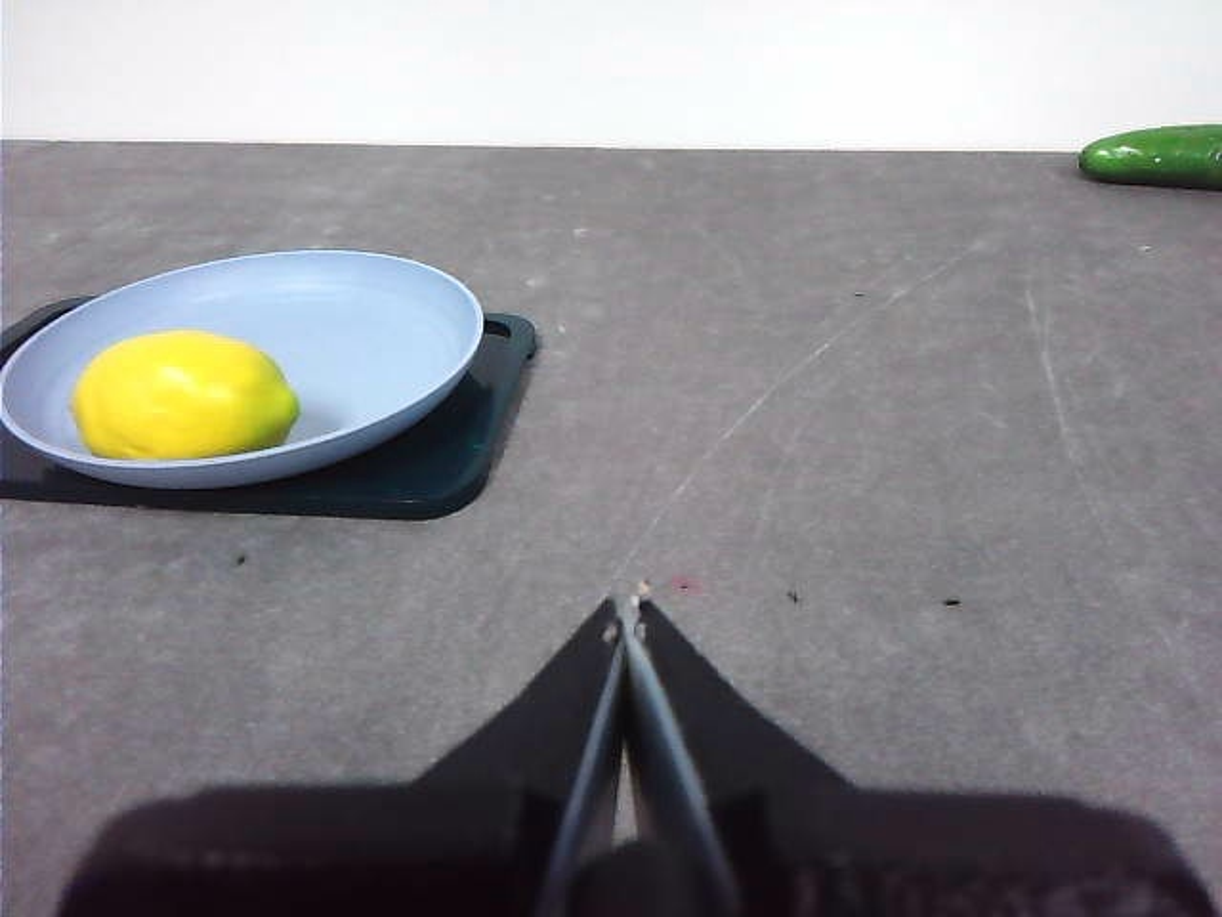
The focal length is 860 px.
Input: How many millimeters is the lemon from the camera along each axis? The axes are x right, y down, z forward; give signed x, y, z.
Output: -159, -22, 300
